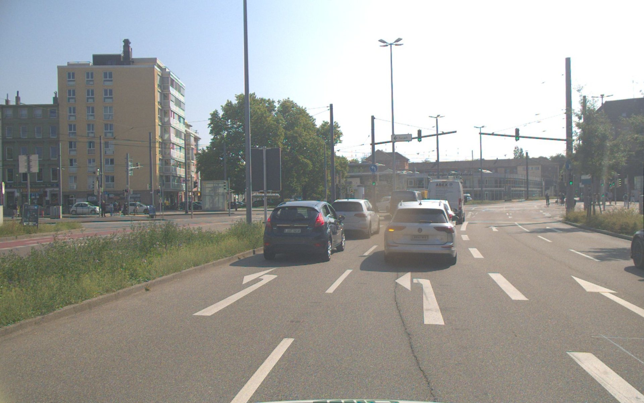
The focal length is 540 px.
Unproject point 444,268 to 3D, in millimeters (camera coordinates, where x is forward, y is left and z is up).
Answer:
(12030, -2598, -1480)

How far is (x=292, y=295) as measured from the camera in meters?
8.70

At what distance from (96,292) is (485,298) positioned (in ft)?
19.1

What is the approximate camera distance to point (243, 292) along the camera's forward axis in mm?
8879

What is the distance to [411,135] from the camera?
131 feet

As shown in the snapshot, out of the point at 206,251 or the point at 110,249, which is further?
the point at 206,251

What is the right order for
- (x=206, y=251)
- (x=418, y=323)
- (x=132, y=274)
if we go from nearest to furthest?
(x=418, y=323) < (x=132, y=274) < (x=206, y=251)

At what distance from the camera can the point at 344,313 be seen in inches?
289

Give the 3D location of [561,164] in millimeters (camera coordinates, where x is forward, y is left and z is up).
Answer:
(38268, -16581, 2287)

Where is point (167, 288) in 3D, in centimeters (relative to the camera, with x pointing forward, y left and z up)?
(919, 272, -146)

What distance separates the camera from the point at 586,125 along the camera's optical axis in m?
30.3

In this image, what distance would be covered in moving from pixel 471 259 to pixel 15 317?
34.5 ft

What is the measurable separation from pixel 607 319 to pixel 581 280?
3.63 metres

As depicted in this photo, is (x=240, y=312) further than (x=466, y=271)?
No

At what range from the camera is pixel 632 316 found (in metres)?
7.16

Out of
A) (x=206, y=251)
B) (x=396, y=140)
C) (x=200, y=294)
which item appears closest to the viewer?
(x=200, y=294)

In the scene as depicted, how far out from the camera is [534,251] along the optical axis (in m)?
16.2

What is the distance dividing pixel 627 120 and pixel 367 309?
1662cm

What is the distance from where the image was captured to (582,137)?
2985 centimetres

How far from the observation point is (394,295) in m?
8.74

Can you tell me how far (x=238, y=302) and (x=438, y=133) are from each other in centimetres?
3404

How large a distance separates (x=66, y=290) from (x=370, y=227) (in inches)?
578

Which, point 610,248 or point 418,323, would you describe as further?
point 610,248
